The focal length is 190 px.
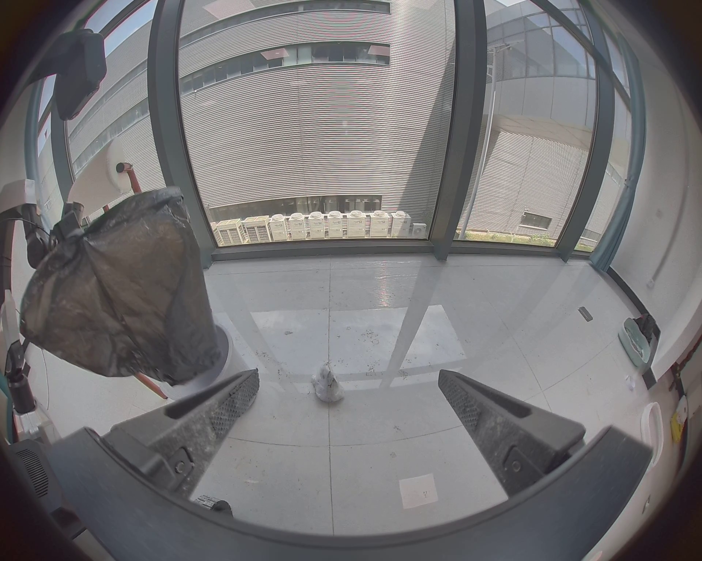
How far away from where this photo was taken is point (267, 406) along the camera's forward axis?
1.616 feet

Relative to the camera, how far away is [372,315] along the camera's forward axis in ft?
2.582

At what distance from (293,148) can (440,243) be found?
98.2 centimetres

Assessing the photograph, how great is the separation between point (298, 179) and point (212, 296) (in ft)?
2.526

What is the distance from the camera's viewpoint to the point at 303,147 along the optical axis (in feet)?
2.739

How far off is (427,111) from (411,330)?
1082mm

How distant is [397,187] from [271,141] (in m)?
0.726

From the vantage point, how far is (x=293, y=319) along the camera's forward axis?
2.511 feet

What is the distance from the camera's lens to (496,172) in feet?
2.983

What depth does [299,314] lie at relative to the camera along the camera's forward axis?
2.575 ft

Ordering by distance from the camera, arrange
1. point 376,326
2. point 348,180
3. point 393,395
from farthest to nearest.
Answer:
point 348,180 > point 376,326 > point 393,395

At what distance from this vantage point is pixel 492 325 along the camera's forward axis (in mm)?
722

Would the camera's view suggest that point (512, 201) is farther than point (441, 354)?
Yes

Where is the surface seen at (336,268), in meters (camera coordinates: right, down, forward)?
(-0.078, -0.068, 1.031)

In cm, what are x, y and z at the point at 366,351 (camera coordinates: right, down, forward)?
(5.9, 25.3, 65.7)

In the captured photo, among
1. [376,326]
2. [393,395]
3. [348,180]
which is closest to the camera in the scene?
[393,395]

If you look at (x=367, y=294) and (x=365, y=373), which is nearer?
(x=365, y=373)

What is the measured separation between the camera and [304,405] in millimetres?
506

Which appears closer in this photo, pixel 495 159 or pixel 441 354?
pixel 441 354

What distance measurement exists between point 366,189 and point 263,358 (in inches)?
38.07

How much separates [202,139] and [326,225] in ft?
2.932

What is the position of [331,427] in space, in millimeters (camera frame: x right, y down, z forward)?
(-56, 418, 461)

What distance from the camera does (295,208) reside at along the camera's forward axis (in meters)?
1.039
